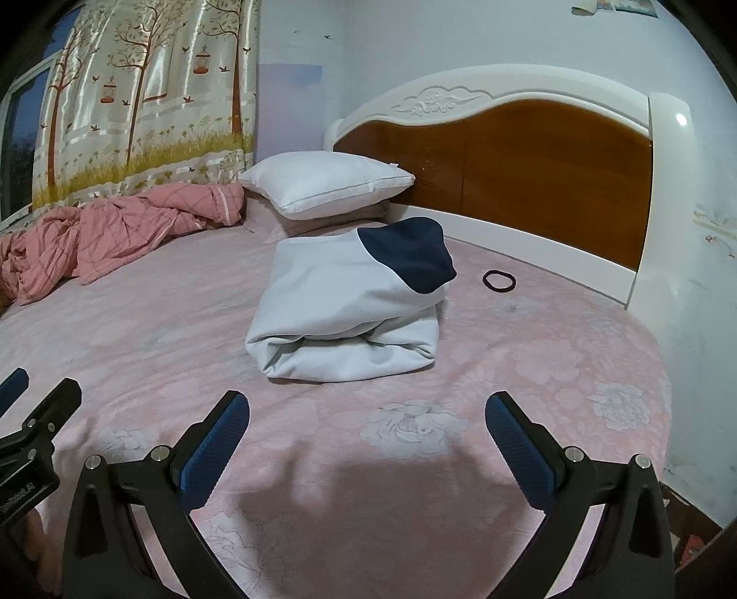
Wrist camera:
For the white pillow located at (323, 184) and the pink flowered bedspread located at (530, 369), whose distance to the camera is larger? white pillow
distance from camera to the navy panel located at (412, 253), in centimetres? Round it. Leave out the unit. 27
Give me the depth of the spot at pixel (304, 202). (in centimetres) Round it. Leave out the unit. 66
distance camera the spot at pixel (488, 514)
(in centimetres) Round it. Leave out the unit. 13
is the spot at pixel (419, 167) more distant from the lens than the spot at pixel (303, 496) Yep
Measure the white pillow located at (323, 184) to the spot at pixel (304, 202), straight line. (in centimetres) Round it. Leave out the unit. 8
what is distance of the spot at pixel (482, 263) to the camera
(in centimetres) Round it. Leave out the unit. 55
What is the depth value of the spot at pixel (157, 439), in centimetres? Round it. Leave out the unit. 18
